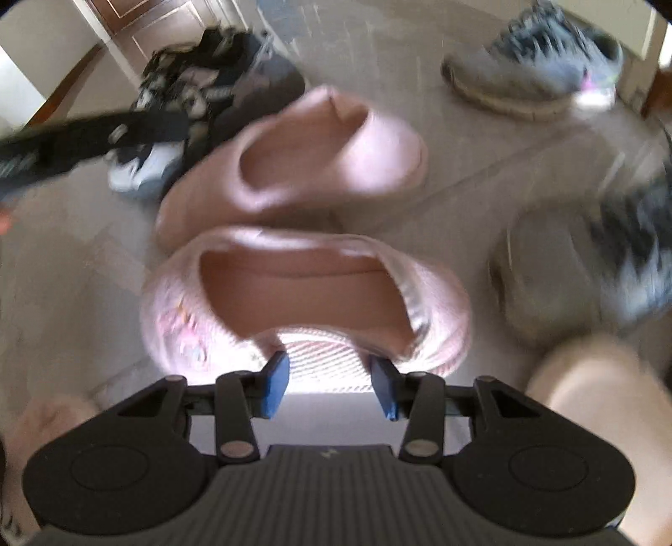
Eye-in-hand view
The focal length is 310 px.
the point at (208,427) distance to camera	17.5cm
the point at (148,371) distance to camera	19.9cm
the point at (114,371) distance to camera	20.6cm
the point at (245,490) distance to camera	4.4cm
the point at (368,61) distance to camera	29.8cm
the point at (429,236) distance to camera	19.6cm
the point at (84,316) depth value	23.7cm
